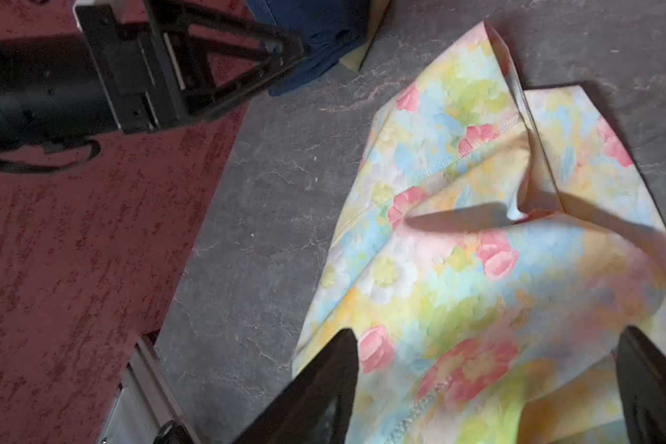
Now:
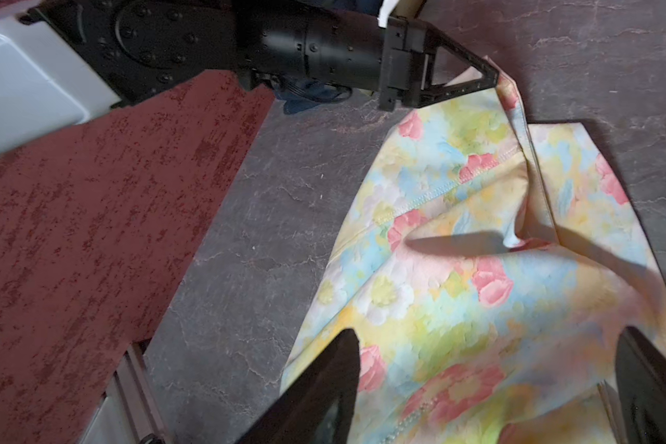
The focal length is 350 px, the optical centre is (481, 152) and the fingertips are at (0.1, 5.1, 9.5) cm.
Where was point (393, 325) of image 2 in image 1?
[398, 303]
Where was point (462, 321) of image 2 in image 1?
[469, 295]
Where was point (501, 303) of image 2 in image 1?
[508, 275]
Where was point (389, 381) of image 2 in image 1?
[399, 359]
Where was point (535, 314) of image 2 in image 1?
[543, 283]
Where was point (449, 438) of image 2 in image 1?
[468, 418]
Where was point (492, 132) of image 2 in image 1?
[491, 101]
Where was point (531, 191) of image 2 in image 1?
[533, 161]
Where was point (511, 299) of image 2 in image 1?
[517, 269]
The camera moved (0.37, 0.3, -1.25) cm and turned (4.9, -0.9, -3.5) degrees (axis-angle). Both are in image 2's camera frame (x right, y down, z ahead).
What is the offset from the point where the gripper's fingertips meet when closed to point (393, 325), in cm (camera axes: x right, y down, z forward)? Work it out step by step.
In image 1: (398, 303)
Lens distortion: small, but non-square pixels can throw off triangulation
Depth by eye ≈ 25.5 cm
Right of the camera ≈ -6.5 cm
Down from the camera ≈ 11.8 cm
From the fingertips = (right, down, depth) − fingertips = (-6.5, 11.8, 25.5) − (0.1, 5.1, 9.5) = (-6.6, 6.7, 16.0) cm
Between the fingers? no
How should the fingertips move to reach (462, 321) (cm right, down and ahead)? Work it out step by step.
In image 1: (469, 295)
Lens distortion: small
Corrected for the turn = (469, 295) rotated by (-4.9, 0.9, 3.5) degrees = (464, 330)
Shift in y = 330 − 321 = 9 px, too small to triangulate
Depth by eye ≈ 23.8 cm
Right of the camera ≈ -1.3 cm
Down from the camera ≈ 10.7 cm
From the fingertips = (right, down, depth) − fingertips = (-1.3, 10.7, 23.8) − (0.1, 5.1, 9.5) = (-1.4, 5.6, 14.3) cm
Between the fingers? no
